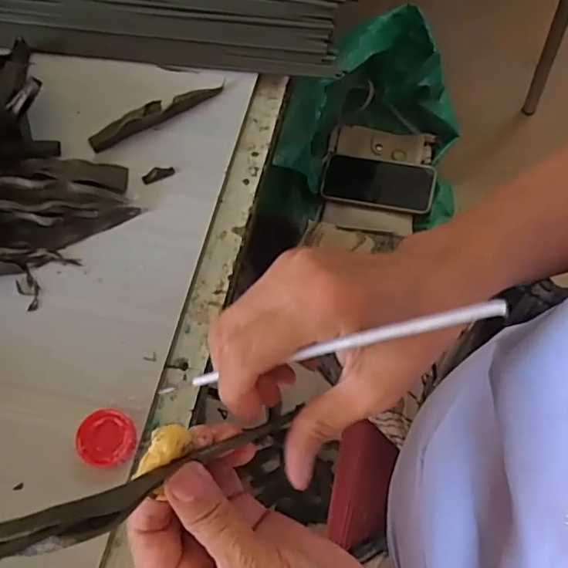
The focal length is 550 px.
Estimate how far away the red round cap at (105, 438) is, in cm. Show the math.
Endpoints: (75, 438), (137, 438)
True size ≈ 3.6 cm
Size in pixels = 137 − 75 = 62 px
Distance = focal length × true size / size in pixels = 550 × 3.6 / 62 = 31.9 cm
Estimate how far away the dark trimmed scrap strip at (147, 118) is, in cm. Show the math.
Endpoints: (91, 147), (223, 84)
True size ≈ 10.8 cm
Size in pixels = √((223 − 91)² + (147 − 84)²) = 146 px
Distance = focal length × true size / size in pixels = 550 × 10.8 / 146 = 40.7 cm
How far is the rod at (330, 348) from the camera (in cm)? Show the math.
Endpoints: (193, 378), (506, 305)
True size ≈ 13.5 cm
Size in pixels = √((506 − 193)² + (378 − 305)²) = 321 px
Distance = focal length × true size / size in pixels = 550 × 13.5 / 321 = 23.1 cm
